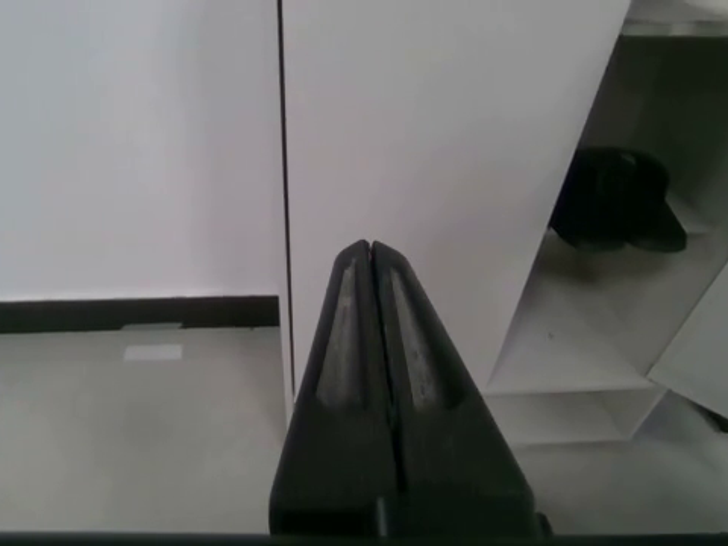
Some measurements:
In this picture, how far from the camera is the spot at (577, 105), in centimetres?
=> From the viewpoint of this photo, the spot at (577, 105) is 37.7 cm away.
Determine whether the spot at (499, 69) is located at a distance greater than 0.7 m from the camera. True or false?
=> false
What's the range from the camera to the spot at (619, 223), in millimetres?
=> The spot at (619, 223) is at a depth of 504 mm.
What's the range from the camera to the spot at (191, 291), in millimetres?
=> In camera coordinates, the spot at (191, 291) has a depth of 733 mm.
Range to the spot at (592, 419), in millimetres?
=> Along the camera's viewing axis, the spot at (592, 419) is 689 mm out.
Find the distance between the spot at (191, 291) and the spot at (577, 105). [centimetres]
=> The 3D distance between the spot at (191, 291) and the spot at (577, 105) comes to 57.1 cm.
